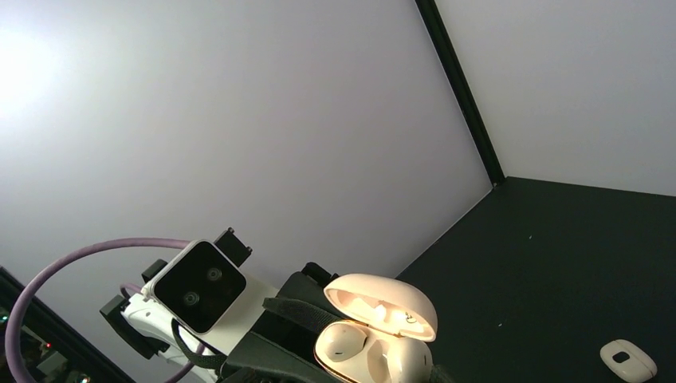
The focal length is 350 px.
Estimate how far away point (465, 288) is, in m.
0.705
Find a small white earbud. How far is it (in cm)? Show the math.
Pixel: (409, 354)
Endpoints: (387, 360), (431, 360)
Span in pixels = 431 − 387 = 44 px
Actual span ≈ 1.7 cm
Depth = focal length × actual span / span in pixels = 350 × 1.7 / 44 = 13.5 cm
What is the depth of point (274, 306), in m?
0.188
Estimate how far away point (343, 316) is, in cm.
16.6
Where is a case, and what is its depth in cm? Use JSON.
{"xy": [391, 309], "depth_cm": 13.7}
